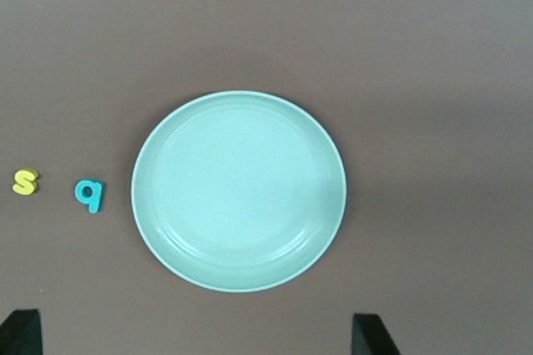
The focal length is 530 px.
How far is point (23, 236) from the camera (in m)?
0.524
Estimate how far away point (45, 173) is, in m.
0.508
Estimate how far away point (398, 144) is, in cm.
50.6
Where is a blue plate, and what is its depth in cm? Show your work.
Location: (240, 174)
Edges: (132, 191), (345, 191)
Size in the image = 345 - 132 = 213 px
Actual size ≈ 19.8 cm
Distance from the camera = focal length · actual size / size in the image = 530 · 19.8 / 213 = 49.3 cm
